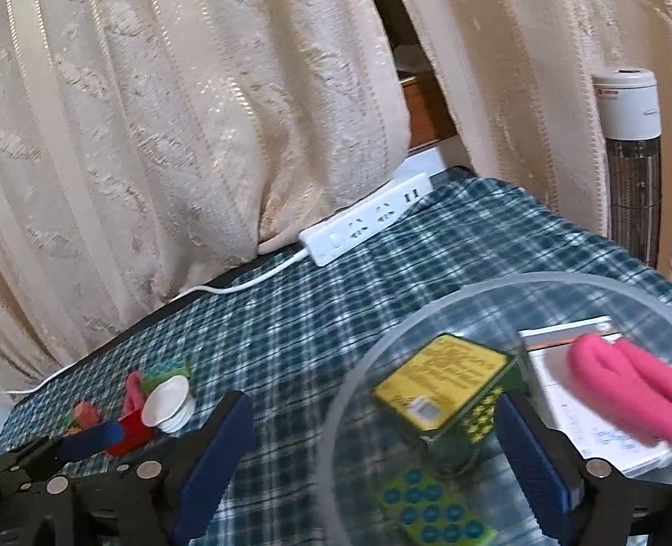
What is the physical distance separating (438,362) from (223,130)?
389mm

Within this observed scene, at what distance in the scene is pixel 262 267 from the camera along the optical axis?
530mm

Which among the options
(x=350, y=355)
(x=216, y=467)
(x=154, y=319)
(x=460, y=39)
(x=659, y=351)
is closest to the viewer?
(x=216, y=467)

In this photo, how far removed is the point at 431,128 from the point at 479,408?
1.545 feet

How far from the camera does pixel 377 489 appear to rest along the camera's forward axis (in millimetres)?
183

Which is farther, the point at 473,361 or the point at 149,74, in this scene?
the point at 149,74

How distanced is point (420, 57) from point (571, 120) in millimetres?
244

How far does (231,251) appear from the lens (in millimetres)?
509

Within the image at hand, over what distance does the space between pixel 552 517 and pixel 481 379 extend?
0.114 metres

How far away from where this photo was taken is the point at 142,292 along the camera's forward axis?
22.25 inches

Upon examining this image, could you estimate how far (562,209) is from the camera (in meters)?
0.466

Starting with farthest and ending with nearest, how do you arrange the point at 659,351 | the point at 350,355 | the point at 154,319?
the point at 154,319 > the point at 350,355 > the point at 659,351

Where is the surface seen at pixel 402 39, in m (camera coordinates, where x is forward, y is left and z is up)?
(0.503, -0.097, 0.388)

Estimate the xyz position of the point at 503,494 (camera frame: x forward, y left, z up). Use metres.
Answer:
(0.147, -0.084, -0.114)

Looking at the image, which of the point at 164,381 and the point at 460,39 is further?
the point at 460,39

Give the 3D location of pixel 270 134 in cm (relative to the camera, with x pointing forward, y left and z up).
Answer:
(47.3, 9.3, 19.1)

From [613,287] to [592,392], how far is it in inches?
3.58

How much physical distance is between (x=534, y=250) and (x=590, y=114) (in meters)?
0.239

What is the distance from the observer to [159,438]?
1.006ft

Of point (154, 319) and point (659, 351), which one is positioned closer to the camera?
point (659, 351)

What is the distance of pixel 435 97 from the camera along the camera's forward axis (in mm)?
495

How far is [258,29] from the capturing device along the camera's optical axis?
40.9cm

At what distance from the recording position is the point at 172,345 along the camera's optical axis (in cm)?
46.2
